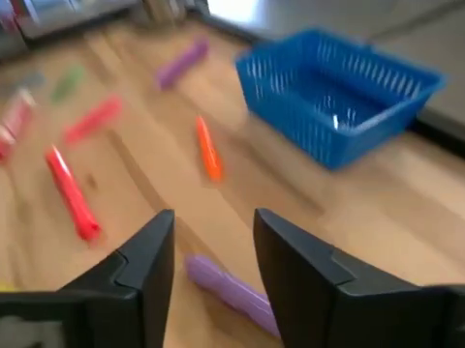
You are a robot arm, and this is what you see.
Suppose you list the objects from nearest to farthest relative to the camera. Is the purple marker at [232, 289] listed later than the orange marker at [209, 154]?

no

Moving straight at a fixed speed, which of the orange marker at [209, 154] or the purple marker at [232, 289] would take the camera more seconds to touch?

the orange marker

